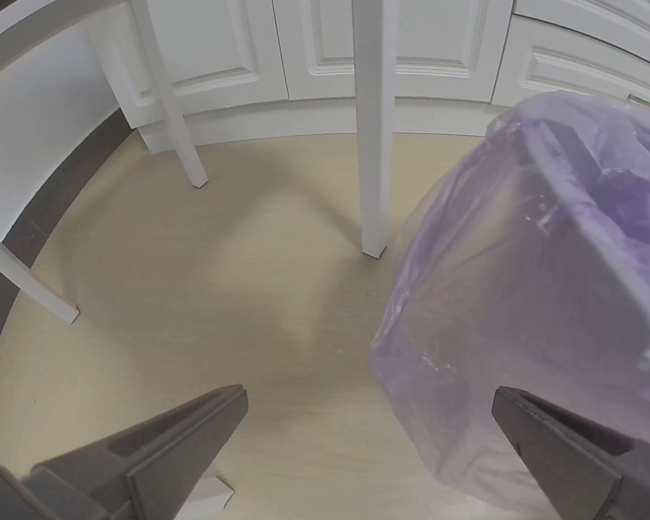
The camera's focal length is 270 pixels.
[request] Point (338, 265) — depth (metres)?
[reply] 0.352 m
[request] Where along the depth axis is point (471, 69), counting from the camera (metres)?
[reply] 0.389 m
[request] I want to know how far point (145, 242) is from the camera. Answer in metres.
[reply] 0.434 m
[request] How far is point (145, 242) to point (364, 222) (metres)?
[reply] 0.378 m
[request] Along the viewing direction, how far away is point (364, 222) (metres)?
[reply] 0.306 m
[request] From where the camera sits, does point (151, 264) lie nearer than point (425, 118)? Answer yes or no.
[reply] Yes
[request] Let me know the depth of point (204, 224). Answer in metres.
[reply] 0.436 m
